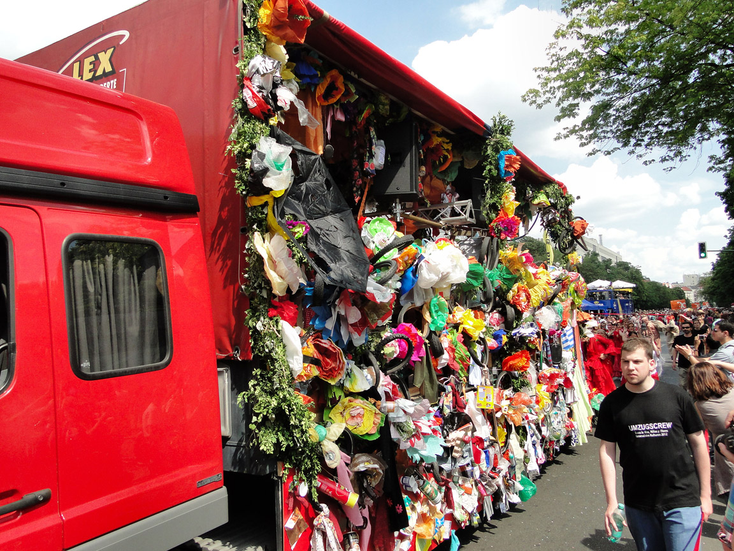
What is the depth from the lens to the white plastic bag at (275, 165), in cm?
269.9
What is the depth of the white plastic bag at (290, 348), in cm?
273.4
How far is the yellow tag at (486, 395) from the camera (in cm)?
491.4
